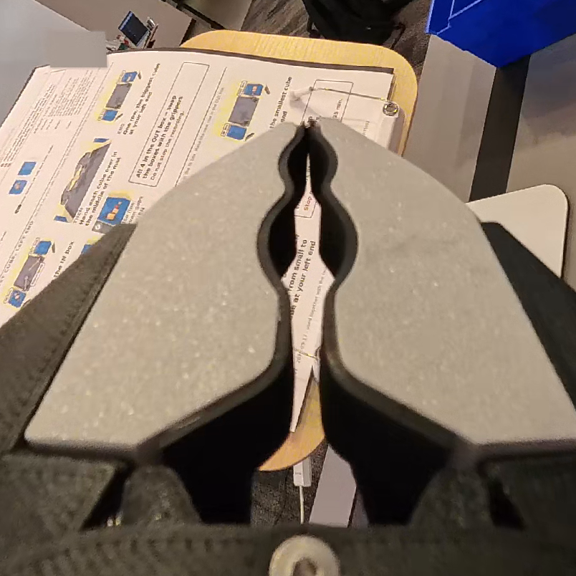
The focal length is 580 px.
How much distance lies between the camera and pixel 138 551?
0.057 metres

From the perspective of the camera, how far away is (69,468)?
0.067 meters

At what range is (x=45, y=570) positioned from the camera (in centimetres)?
5.6

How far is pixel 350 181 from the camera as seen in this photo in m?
0.102

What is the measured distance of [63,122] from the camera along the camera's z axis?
545mm

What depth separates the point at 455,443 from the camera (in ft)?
0.220

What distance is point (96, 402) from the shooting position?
72 millimetres
